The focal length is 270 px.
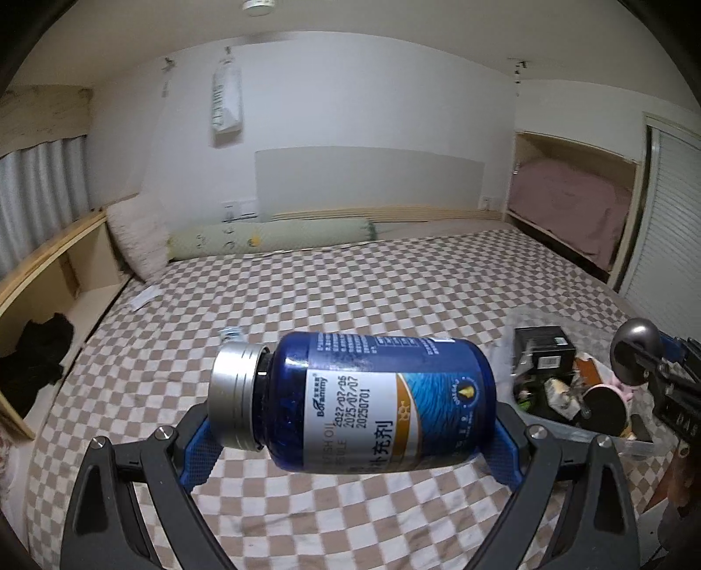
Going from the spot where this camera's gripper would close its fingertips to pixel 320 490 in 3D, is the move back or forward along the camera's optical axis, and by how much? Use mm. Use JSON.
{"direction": "forward", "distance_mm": 205}

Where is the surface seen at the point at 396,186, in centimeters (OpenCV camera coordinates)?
(23.0, -52.7, 116.2)

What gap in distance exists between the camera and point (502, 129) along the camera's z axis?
1.071 metres

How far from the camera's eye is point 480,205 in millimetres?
1316

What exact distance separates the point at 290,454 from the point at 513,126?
1.716 meters

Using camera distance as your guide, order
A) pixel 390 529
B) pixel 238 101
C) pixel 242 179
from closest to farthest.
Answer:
pixel 390 529, pixel 238 101, pixel 242 179

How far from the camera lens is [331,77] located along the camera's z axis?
32.35 inches

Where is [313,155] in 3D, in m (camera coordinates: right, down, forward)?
(-0.140, -0.602, 1.004)

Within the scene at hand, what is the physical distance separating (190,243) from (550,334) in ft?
3.858

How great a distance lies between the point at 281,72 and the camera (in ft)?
2.507

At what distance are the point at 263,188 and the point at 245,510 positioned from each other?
43.21 inches

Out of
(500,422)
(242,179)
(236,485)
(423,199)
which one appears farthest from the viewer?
(423,199)

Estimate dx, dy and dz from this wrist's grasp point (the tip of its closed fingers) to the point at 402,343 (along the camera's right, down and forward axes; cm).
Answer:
(2.0, -1.9, -3.7)

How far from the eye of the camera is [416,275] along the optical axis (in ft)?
2.919

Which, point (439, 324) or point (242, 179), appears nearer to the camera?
point (439, 324)

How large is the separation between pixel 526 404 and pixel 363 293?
557mm

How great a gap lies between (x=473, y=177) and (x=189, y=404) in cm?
152.0

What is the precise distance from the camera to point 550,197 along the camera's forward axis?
1.004 meters

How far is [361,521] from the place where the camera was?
29.0 centimetres

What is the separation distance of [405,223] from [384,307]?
26.57 inches

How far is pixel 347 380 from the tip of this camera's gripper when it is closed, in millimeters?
52

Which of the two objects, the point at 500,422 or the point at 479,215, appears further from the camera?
the point at 479,215

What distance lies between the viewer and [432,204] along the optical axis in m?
1.253

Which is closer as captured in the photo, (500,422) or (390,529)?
(500,422)

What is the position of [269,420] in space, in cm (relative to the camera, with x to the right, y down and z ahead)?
(-2.4, 3.7, 7.5)

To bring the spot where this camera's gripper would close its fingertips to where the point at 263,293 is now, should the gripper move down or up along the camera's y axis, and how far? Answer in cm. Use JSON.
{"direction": "up", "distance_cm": 5.5}

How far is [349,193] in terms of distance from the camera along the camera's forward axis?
113.2 cm
